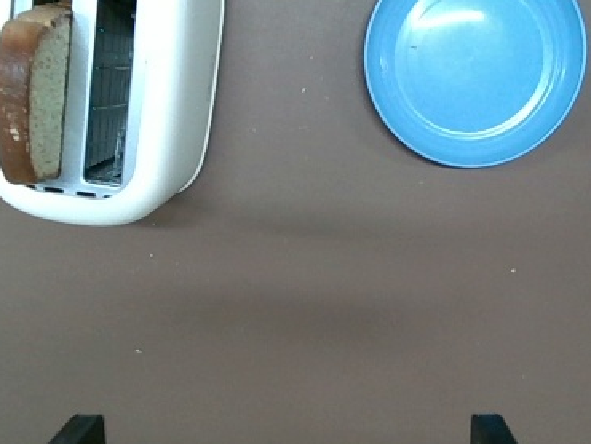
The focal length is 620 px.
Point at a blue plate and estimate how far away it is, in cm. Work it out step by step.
Position in the image: (475, 50)
Endpoints: (364, 53), (585, 53)
Size in pixels = 585 - 364 = 221 px
Actual size ≈ 19.7 cm
Distance from the camera = focal length · actual size / size in pixels = 620 · 19.7 / 221 = 55.3 cm
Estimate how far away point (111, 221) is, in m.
0.425
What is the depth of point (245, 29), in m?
0.558
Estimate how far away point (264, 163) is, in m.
0.582
